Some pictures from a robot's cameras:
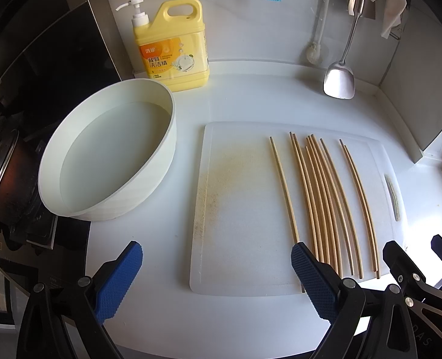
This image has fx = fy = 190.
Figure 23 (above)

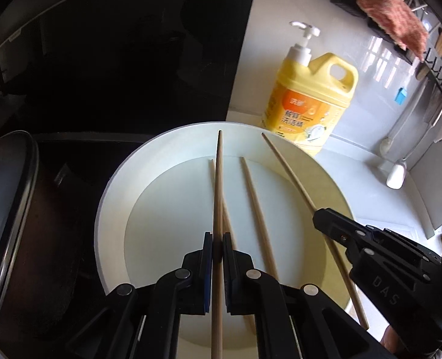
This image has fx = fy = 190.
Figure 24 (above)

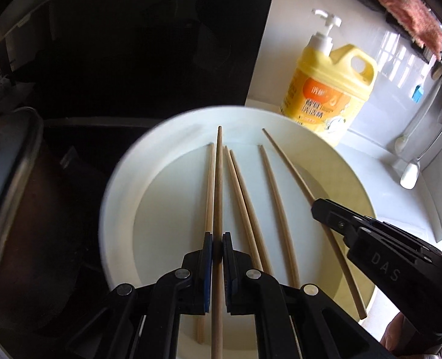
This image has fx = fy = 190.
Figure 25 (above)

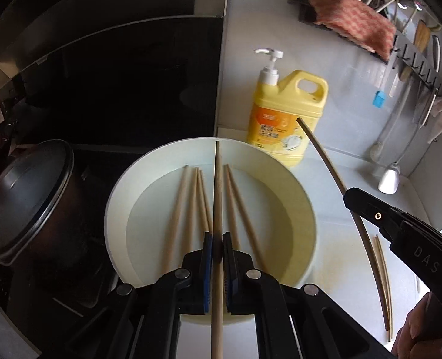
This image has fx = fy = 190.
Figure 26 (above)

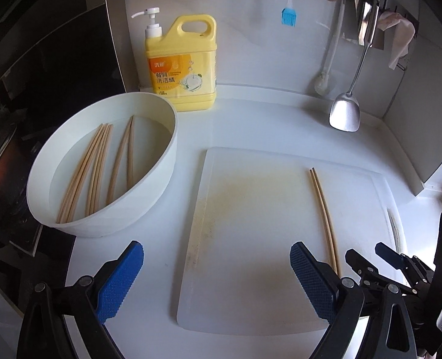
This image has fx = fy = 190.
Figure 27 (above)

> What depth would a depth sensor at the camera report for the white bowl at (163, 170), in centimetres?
21.8
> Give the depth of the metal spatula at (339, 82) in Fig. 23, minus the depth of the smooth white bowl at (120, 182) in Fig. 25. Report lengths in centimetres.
19.1
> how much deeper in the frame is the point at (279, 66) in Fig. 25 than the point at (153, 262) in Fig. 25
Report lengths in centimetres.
12.7
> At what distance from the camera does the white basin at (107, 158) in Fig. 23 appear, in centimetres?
28.6
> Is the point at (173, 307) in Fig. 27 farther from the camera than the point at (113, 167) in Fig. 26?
no
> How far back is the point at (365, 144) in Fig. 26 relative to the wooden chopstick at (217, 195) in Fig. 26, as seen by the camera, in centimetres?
25.5
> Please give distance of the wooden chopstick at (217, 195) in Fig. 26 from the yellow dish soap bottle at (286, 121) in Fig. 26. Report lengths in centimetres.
24.1
